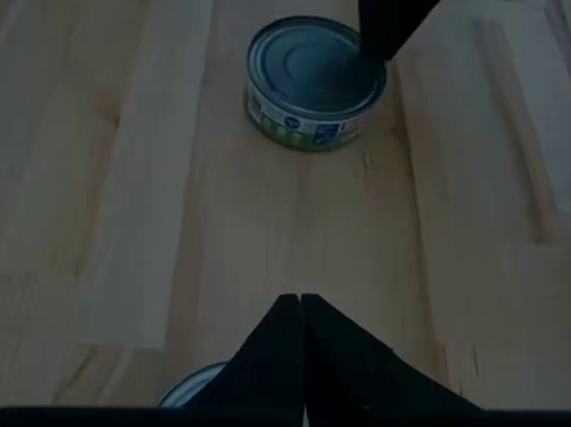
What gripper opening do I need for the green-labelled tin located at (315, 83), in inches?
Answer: 3.2 inches
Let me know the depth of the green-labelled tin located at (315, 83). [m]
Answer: 0.270 meters
